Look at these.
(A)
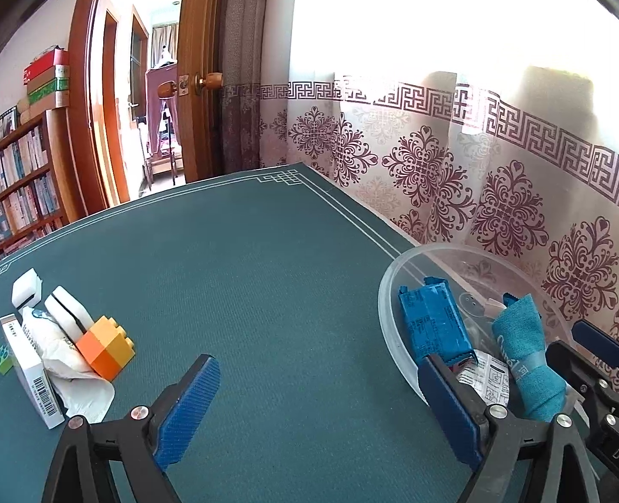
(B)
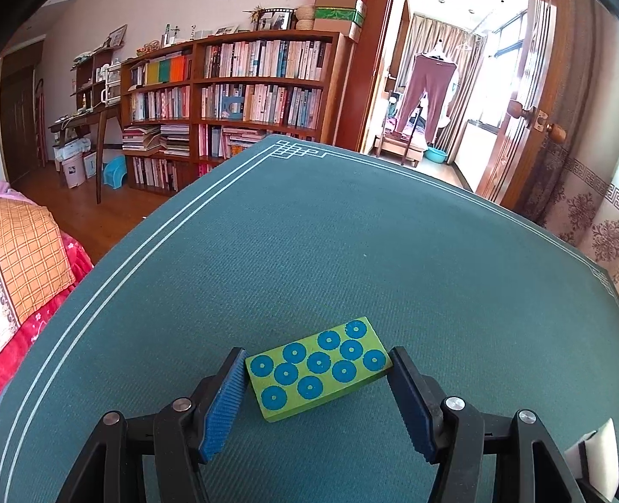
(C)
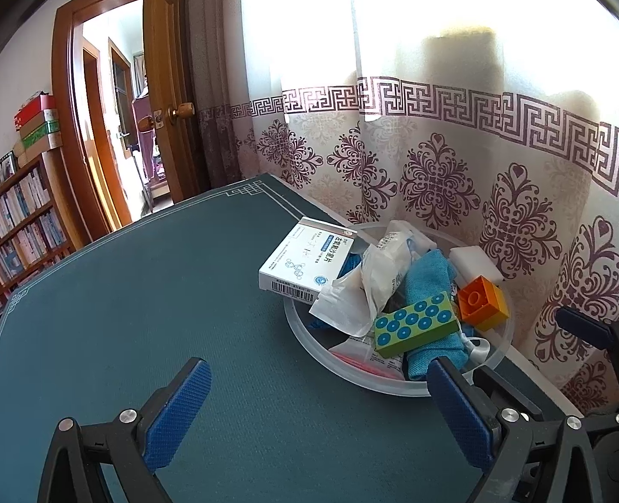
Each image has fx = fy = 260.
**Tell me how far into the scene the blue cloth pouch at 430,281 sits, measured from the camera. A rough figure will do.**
20 centimetres

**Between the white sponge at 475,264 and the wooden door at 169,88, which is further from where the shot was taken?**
the wooden door

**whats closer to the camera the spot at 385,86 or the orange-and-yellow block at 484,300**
the orange-and-yellow block at 484,300

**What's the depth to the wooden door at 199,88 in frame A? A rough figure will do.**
59 centimetres

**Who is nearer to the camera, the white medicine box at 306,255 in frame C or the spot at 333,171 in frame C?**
the white medicine box at 306,255 in frame C

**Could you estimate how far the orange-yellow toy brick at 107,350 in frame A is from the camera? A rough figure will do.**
15 centimetres

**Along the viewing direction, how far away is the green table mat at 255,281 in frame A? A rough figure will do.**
26 centimetres

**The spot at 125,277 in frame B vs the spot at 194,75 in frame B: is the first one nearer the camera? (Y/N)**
Y

